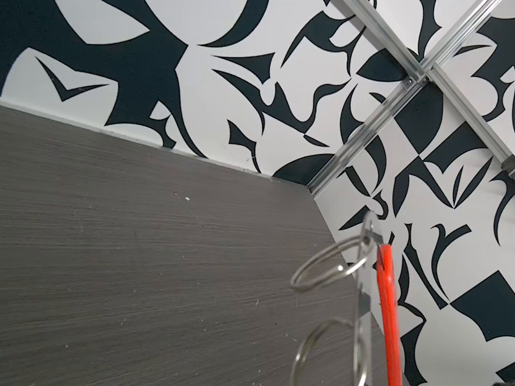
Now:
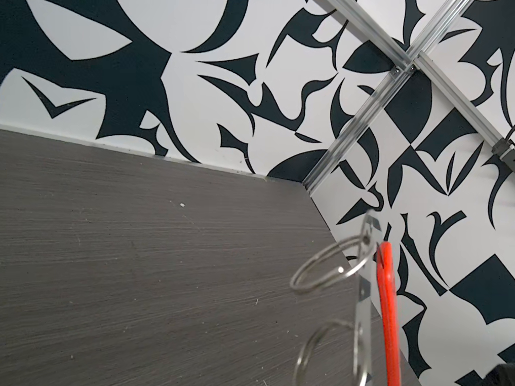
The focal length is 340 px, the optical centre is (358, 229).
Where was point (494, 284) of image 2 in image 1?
[496, 301]
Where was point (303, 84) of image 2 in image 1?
[315, 87]
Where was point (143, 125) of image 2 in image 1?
[153, 115]
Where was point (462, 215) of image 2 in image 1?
[467, 229]
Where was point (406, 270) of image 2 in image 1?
[407, 281]
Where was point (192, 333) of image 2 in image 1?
[190, 330]
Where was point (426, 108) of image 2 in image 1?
[436, 120]
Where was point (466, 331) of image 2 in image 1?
[465, 347]
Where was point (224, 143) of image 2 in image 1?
[232, 140]
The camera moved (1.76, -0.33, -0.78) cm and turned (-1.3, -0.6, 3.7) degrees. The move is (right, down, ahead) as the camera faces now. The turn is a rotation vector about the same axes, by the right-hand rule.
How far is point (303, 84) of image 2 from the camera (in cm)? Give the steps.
Same point in image 1: (315, 87)
Lens distortion: small, but non-square pixels can throw off triangulation
Estimated depth ≈ 75.6 cm
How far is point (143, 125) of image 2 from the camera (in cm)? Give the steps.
Same point in image 1: (153, 115)
Lens distortion: small, but non-square pixels can throw off triangulation
Estimated depth ≈ 61.6 cm
